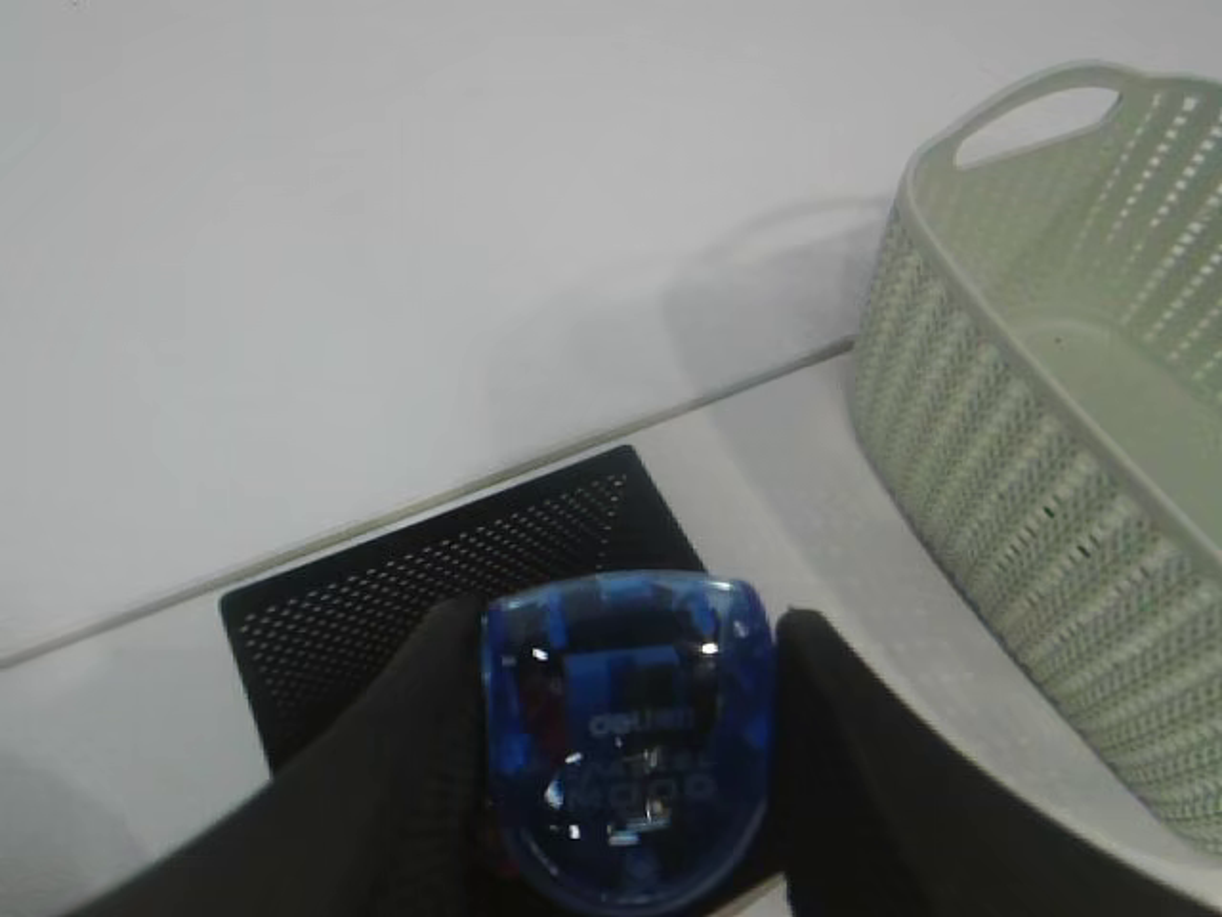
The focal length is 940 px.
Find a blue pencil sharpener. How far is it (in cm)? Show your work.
Position in the image: (625, 679)
Edges: (489, 744), (768, 744)
Span in pixels = 768 - 489 = 279 px
Real span ~ 3.1 cm
Depth = focal length * real span / span in pixels = 940 * 3.1 / 279 = 10.4 cm
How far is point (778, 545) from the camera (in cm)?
28.4
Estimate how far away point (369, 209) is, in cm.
34.5
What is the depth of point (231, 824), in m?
0.07
